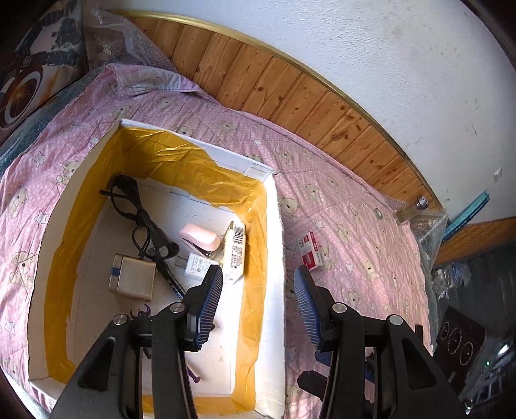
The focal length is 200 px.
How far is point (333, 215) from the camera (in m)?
0.50
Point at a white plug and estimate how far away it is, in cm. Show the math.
Pixel: (196, 264)
Endpoints: (197, 277), (204, 257)
Size in pixels = sqrt((204 - 197)^2 + (277 - 257)^2) = 21 px
Real size: about 2.8 cm
Distance from the camera = focal length * real size / size in pixels = 200 * 2.8 / 21 = 26.7 cm
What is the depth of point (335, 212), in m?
0.51
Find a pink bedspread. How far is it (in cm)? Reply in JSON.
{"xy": [354, 232], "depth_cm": 51.0}
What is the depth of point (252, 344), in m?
0.19
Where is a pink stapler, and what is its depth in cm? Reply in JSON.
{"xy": [200, 240], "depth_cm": 25.7}
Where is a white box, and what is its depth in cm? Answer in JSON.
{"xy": [274, 244], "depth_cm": 21.5}
